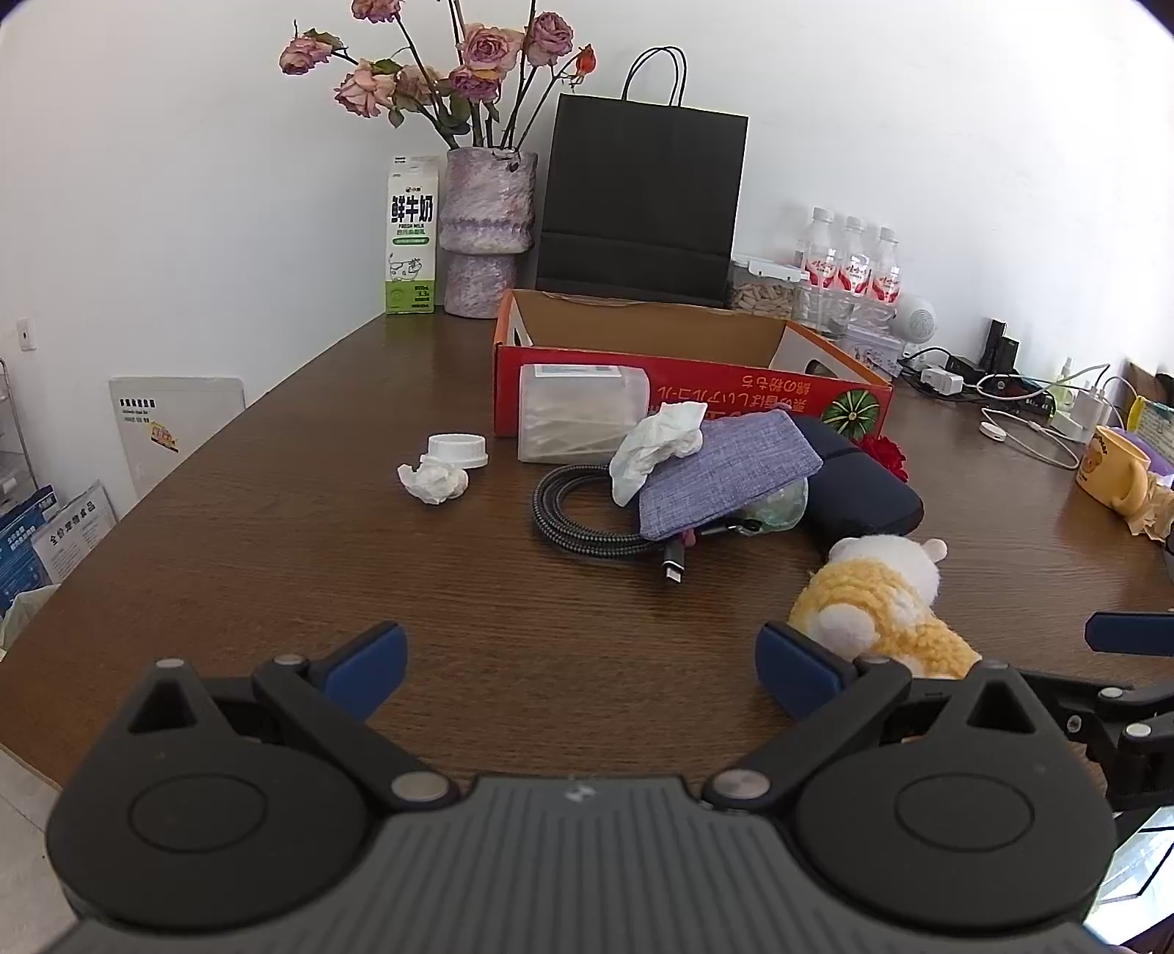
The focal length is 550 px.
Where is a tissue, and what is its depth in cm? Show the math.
Position in the image: (670, 432)
Opposite edges: (612, 478), (707, 408)
Apparent size = sqrt((707 - 612)^2 + (478 - 408)^2) = 118 px
Physical size ≈ 7.0 cm
Distance from the camera = focal length * physical size / apparent size = 550 * 7.0 / 118 = 32.6 cm
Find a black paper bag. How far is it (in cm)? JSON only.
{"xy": [642, 183], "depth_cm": 63.6}
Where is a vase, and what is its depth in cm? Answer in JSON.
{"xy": [486, 216], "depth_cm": 64.9}
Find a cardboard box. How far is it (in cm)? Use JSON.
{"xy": [735, 382], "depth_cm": 38.1}
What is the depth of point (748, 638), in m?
0.25
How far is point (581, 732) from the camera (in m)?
0.20
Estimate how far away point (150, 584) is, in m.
0.23
